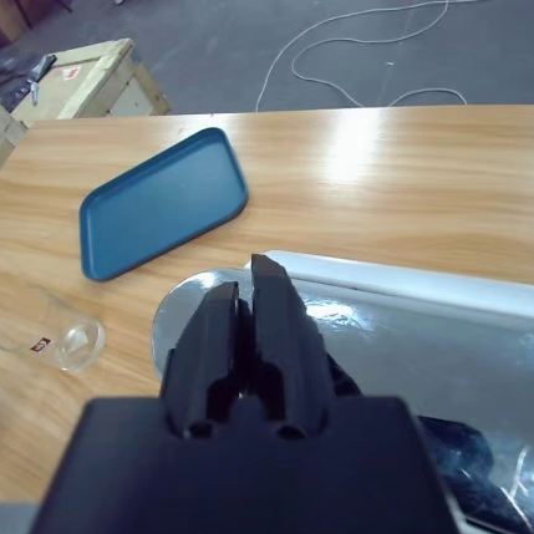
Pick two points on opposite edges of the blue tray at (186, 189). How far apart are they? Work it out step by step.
Real size ≈ 23.1 cm
Edges: (81, 242), (237, 164)
Apparent size = √((237 - 81)² + (242 - 164)²) = 174 px
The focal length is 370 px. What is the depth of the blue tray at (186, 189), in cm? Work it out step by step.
Depth = focal length × real size / apparent size = 370 × 23.1 / 174 = 49.1 cm
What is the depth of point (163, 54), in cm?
220.8
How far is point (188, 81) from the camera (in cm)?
198.8
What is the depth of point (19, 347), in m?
0.36
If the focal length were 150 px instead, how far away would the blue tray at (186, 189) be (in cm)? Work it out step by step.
Depth = focal length × real size / apparent size = 150 × 23.1 / 174 = 19.9 cm
